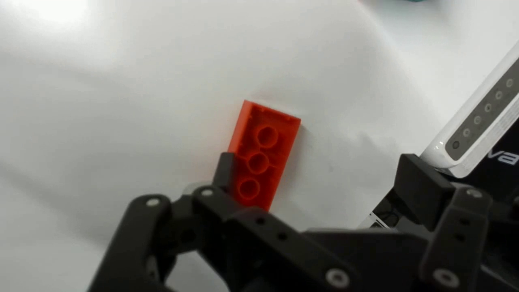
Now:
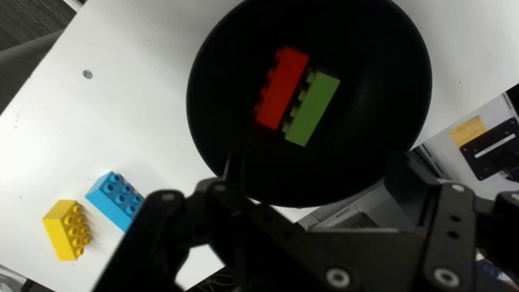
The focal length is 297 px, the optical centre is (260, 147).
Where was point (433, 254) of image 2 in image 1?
on the gripper
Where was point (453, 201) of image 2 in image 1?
on the gripper
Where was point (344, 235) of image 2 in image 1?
on the gripper
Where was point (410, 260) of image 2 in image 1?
on the gripper
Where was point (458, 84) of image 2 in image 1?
out of view
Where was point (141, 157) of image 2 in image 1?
out of view
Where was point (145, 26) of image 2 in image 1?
out of view
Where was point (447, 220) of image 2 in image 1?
on the gripper
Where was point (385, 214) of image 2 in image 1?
out of view
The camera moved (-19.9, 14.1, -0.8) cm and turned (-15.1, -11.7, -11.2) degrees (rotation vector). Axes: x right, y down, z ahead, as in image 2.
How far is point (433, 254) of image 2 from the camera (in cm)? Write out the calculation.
Match in image 1: it moves with the camera, so can't triangulate
Depth by eye: about 7.4 cm
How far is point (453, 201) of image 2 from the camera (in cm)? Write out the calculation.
Match in image 1: it moves with the camera, so can't triangulate
Depth by eye: about 10.6 cm
